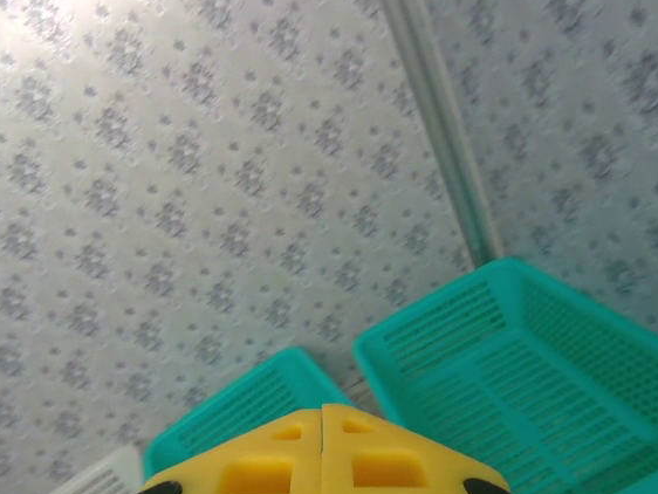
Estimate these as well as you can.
(1) What distance is the spot at pixel (87,9) from the camera at? Give it in centimetres. Leave out the unit.
Solution: 49.4
(2) what is distance of the spot at pixel (486,393) to the camera
Give it in centimetres. Leave out the unit.
Solution: 59.1
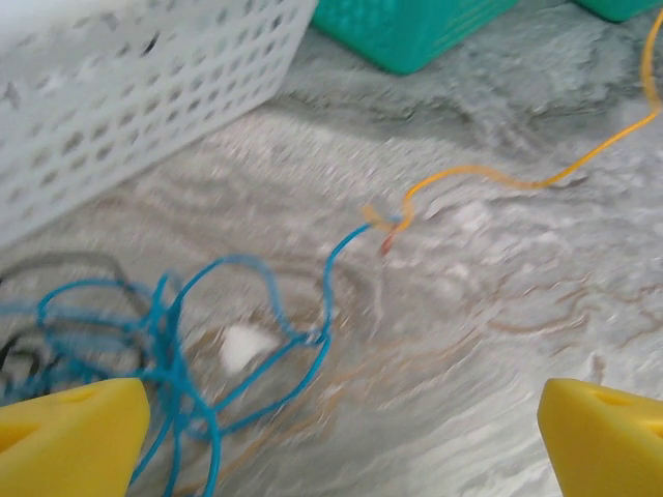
(3) What distance is the spot at pixel (289,407) from the camera at? Give it in centimetres. Leave out the unit.
Solution: 14.6
(4) what is distance of the spot at pixel (173,468) to the camera
Give it in centimetres. Leave out the unit.
Solution: 12.9
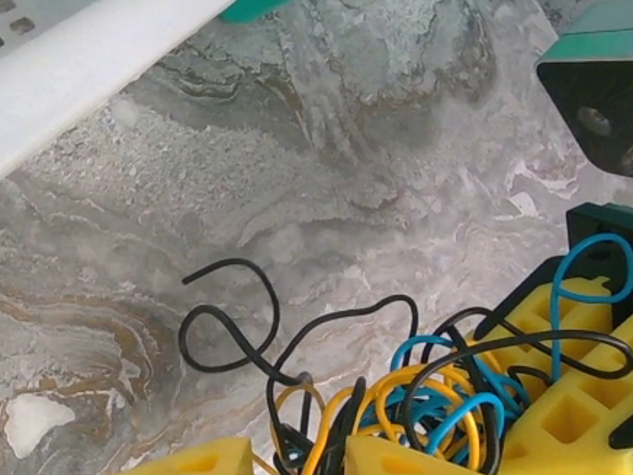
(5) What distance is the spot at pixel (407,34) from the camera at? Give it in centimetres. Leave out the unit.
Solution: 39.8
(6) what is distance of the spot at pixel (285,201) to the camera
Give it in centimetres. Leave out the unit.
Solution: 28.0
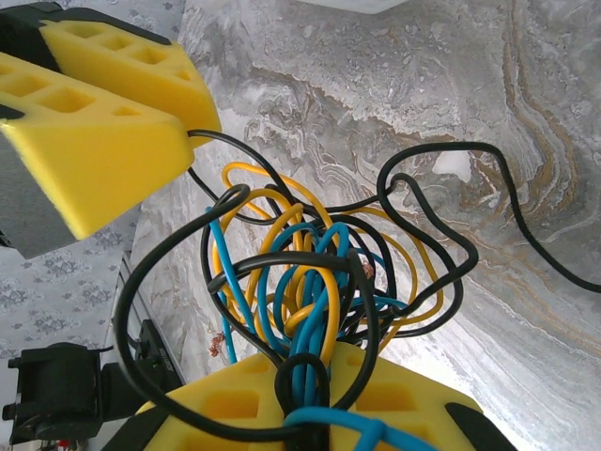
(7) What distance is the spot at pixel (53,417) from the camera at? Give it in centimetres. Leave out the unit.
Solution: 34.0
(8) what is distance of the spot at pixel (177,361) to the camera
Give it in centimetres. Leave out the unit.
Solution: 42.3
